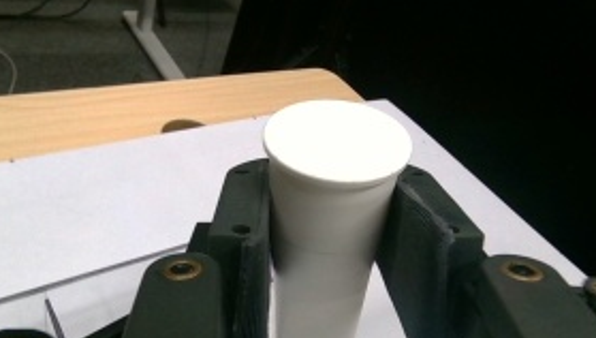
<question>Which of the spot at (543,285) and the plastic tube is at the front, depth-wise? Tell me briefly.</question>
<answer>The closer one is the spot at (543,285).</answer>
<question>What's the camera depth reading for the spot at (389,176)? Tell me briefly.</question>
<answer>About 0.085 m from the camera.</answer>
